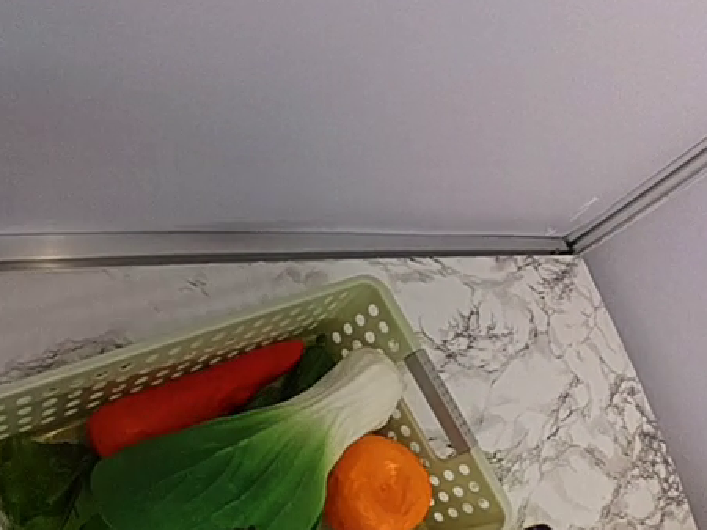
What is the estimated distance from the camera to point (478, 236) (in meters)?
0.649

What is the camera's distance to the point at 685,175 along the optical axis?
0.671m

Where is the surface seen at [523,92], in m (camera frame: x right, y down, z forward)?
(0.142, -0.146, 0.415)

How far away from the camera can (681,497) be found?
627mm

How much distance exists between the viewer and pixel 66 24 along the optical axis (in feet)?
0.728

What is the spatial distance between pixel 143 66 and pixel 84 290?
0.530 feet

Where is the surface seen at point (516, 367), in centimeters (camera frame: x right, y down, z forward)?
(17.8, 11.2, 55.5)

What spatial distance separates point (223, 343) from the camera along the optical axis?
0.319 metres

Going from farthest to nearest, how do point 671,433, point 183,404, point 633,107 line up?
point 671,433, point 633,107, point 183,404

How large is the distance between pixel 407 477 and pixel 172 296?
0.693 feet

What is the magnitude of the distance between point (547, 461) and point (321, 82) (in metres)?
0.433

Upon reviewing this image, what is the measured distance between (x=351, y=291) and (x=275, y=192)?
0.112 m

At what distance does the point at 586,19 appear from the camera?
34.9 centimetres

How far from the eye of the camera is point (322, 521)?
0.342 m

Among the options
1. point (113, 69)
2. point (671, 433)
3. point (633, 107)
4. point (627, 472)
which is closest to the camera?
point (113, 69)

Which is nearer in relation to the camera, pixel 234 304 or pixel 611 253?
pixel 234 304

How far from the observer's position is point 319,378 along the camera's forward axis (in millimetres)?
378

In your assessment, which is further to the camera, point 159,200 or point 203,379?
point 159,200

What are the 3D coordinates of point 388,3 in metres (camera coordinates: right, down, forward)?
(0.019, -0.154, 0.288)

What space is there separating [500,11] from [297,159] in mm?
184

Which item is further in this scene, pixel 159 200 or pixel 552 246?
pixel 552 246

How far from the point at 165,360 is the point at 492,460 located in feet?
1.067

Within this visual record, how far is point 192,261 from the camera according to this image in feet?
1.338
